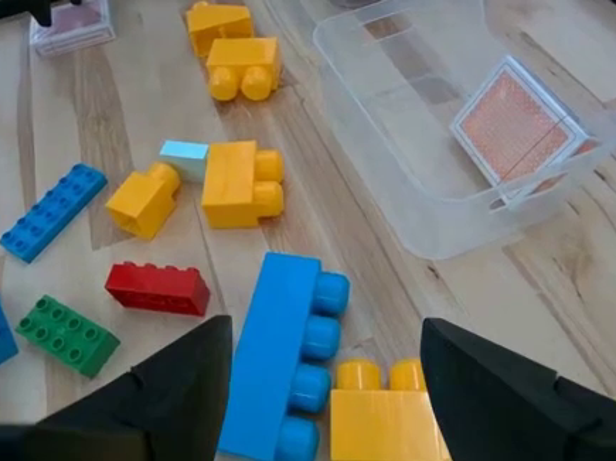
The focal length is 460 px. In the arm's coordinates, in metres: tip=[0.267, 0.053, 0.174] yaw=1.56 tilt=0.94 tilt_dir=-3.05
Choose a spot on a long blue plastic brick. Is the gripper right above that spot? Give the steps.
Long blue plastic brick: pixel (283, 359)
Spot straight below the gripper: (344, 454)
Error right in the image ≈ -0.033 m
Error up in the image ≈ 0.054 m
Image right, in the arm's axes = (cos(yaw), sin(yaw)) = (cos(1.56), sin(1.56)) = (0.011, 1.000)
Image up, in the arm's axes = (-sin(yaw), cos(yaw)) = (-1.000, 0.011)
Move = error right · image right + error up · image up = -0.033 · (0.011, 1.000) + 0.054 · (-1.000, 0.011) = (-0.054, -0.032) m
Goal = tip + move = (0.267, 0.053) + (-0.054, -0.032) = (0.213, 0.021) m
Distance to move = √((-0.054)² + (-0.032)²) = 0.063 m
Lined up (within 0.02 m)? 0.063 ≥ 0.02, so no
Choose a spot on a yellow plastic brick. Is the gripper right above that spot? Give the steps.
Yellow plastic brick: pixel (388, 423)
Spot straight below the gripper: (344, 454)
Error right in the image ≈ 0.025 m
Error up in the image ≈ 0.014 m
Image right, in the arm's axes = (cos(yaw), sin(yaw)) = (cos(1.56), sin(1.56)) = (0.011, 1.000)
Image up, in the arm's axes = (-sin(yaw), cos(yaw)) = (-1.000, 0.011)
Move = error right · image right + error up · image up = 0.025 · (0.011, 1.000) + 0.014 · (-1.000, 0.011) = (-0.014, 0.025) m
Goal = tip + move = (0.267, 0.053) + (-0.014, 0.025) = (0.253, 0.078) m
Distance to move = √((-0.014)² + 0.025²) = 0.029 m
Lined up (within 0.02 m)? 0.029 ≥ 0.02, so no
